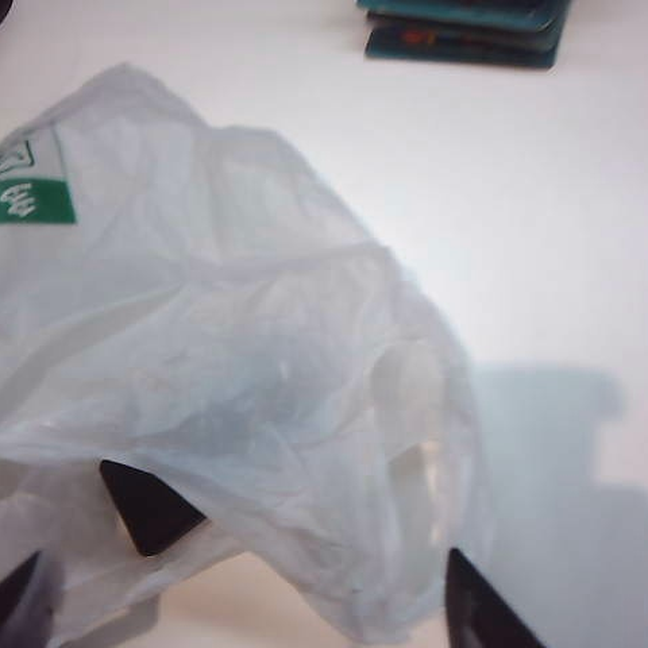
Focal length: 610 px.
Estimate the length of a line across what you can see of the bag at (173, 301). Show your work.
Physical size ≈ 28.6 cm
Edges: (172, 94), (176, 580)
Size in pixels = √((176 − 172)² + (580 − 94)²) = 486 px
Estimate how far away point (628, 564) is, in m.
0.319
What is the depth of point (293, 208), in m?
0.313
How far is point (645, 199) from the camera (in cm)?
36.6
